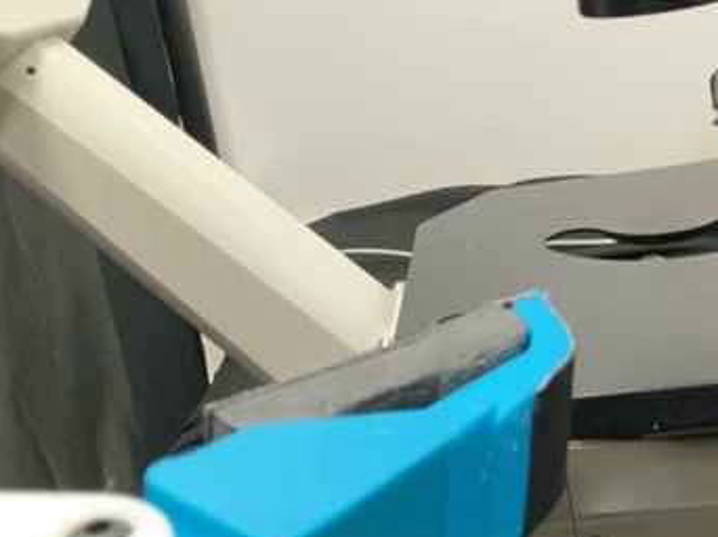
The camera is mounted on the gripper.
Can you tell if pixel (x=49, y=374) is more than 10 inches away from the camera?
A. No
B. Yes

B

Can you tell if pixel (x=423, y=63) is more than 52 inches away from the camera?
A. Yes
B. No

B

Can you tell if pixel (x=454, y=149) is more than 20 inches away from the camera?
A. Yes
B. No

A

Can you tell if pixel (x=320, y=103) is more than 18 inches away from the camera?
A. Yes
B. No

A

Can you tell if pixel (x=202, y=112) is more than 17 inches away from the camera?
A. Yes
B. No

A

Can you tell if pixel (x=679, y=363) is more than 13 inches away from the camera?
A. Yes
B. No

B

